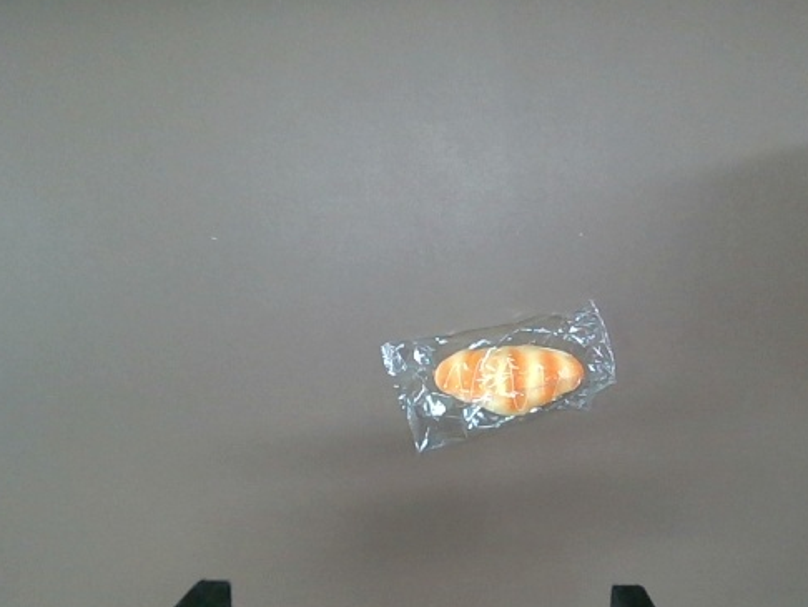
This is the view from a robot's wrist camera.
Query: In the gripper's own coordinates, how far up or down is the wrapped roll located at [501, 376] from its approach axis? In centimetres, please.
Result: 3.8 cm down
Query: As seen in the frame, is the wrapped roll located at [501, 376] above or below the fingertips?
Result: above
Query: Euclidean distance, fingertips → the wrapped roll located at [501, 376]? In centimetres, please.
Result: approx. 42.6 cm
